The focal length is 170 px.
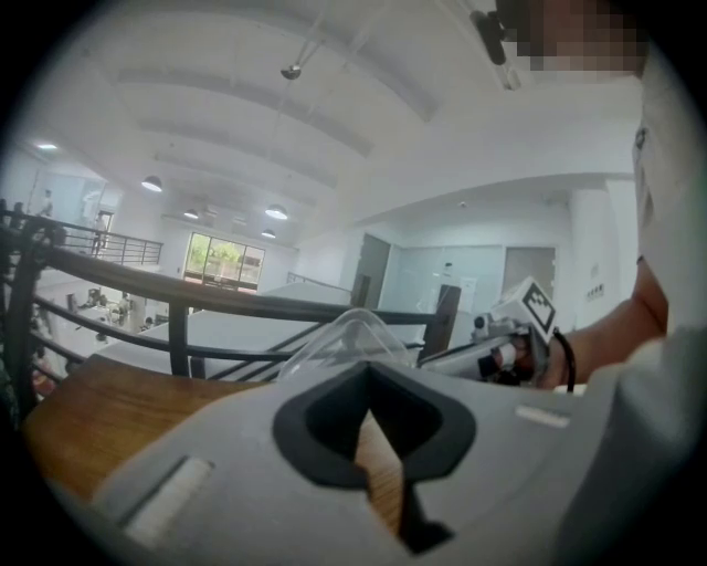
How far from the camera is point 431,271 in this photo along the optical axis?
3.925m

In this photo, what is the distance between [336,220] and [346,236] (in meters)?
0.431

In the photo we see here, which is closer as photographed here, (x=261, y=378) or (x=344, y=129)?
(x=261, y=378)

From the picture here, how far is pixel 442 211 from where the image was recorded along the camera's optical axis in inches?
151.11

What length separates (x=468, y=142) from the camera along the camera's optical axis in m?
1.337

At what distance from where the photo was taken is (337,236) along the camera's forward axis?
424.5cm

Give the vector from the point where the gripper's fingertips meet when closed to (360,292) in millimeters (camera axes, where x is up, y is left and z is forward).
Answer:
(-132, 8, 2523)

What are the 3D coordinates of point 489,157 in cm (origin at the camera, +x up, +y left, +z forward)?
(120.1, -125.6, 115.3)

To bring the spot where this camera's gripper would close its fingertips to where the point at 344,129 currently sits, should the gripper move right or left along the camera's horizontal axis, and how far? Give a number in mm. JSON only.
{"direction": "left", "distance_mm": 334}

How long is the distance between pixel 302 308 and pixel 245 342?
1.795 meters

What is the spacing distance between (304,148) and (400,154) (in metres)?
2.368

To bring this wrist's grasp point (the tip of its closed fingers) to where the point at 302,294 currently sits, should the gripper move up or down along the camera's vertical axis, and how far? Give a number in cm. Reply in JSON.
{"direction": "down", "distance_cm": 13.8}

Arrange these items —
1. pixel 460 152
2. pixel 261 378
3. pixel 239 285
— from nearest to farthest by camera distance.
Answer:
pixel 460 152, pixel 261 378, pixel 239 285

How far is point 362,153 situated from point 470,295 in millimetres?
3735

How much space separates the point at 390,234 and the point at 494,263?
2647 millimetres

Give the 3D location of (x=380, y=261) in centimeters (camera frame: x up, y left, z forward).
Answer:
(51.8, -53.0, 441.5)

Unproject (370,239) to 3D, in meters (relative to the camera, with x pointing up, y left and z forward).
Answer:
(1.061, -0.253, 4.187)

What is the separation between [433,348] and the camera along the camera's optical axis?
138.0 cm

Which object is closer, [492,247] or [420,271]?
[492,247]

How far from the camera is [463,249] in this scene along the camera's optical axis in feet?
10.967

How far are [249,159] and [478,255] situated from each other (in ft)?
19.953

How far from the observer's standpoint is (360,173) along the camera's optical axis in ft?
10.778

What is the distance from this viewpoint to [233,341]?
1704 mm

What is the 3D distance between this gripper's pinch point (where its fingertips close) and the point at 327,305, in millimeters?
658

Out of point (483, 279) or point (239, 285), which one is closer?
point (483, 279)

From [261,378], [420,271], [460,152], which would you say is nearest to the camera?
[460,152]

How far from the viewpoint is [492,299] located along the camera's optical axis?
2.694 meters
